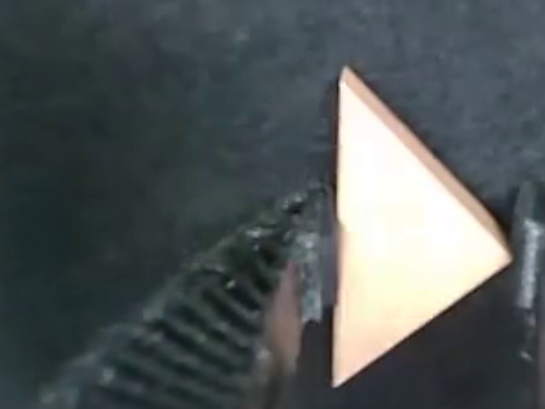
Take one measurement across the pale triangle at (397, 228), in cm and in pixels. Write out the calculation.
Real span ≈ 2.6 cm
Edge pixels: (338, 227), (501, 230)
Apparent span = √((501 − 338)² + (230 − 227)²) = 163 px
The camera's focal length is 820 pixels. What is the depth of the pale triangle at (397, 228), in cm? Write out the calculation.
Distance from the camera = focal length × real span / apparent span = 820 × 2.6 / 163 = 13.1 cm
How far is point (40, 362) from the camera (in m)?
0.143
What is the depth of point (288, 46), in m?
0.123
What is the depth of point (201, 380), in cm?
9.1
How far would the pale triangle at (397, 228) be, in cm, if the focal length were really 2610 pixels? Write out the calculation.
Distance from the camera = focal length × real span / apparent span = 2610 × 2.6 / 163 = 41.6 cm
